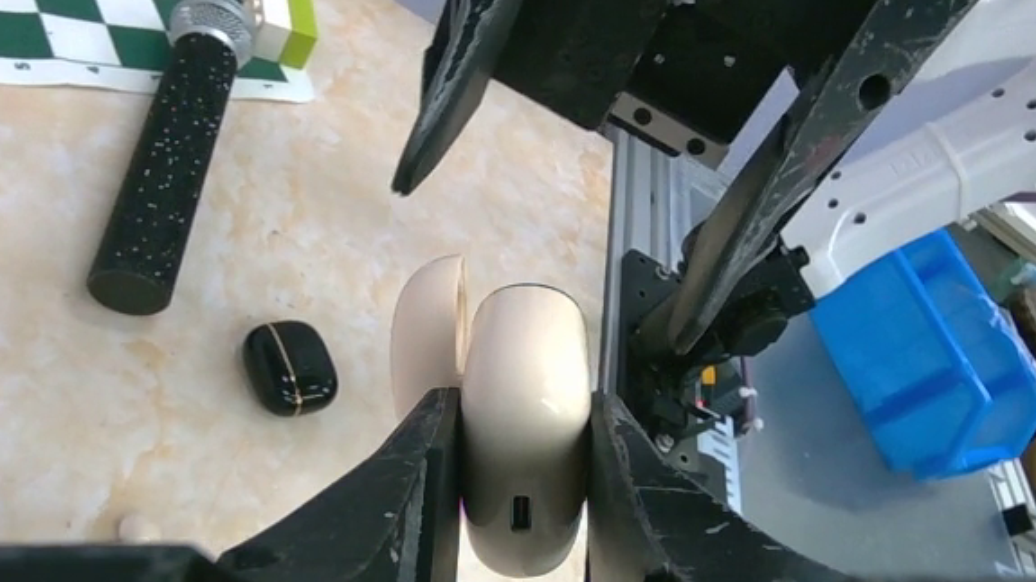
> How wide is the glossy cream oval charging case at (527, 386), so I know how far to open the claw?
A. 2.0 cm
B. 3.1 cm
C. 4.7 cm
A
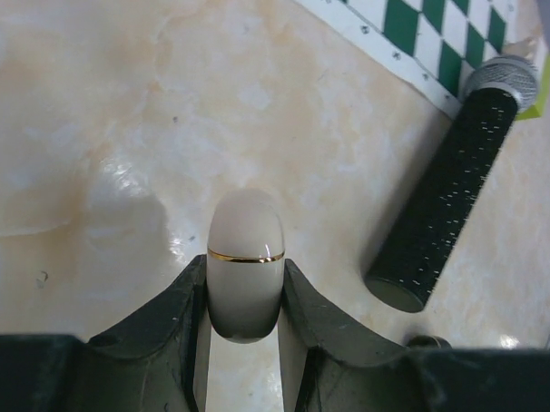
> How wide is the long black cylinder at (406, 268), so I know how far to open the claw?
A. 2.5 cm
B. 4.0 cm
B
